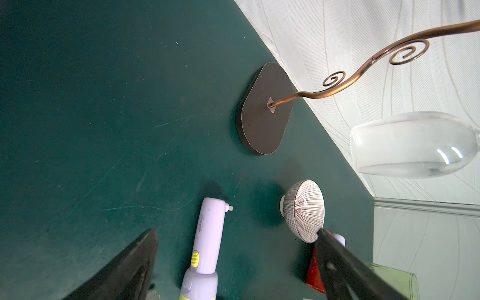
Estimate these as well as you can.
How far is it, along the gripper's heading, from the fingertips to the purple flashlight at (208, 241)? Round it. 3 inches.
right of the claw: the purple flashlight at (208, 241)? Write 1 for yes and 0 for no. 0
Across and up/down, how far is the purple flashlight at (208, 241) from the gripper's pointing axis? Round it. Left 2 inches and down 5 inches.
